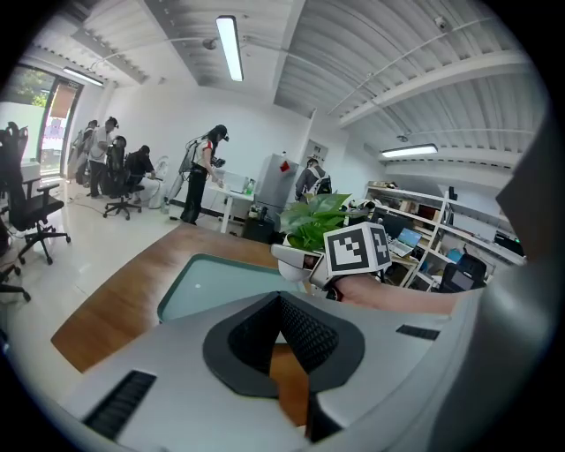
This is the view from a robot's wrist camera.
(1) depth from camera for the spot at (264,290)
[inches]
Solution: 13in
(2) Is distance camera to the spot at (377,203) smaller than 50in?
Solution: no
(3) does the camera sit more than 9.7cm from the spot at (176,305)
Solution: yes
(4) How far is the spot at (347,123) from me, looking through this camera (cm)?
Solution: 225cm
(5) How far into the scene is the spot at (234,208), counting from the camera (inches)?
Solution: 108in
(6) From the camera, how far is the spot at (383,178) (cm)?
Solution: 328cm
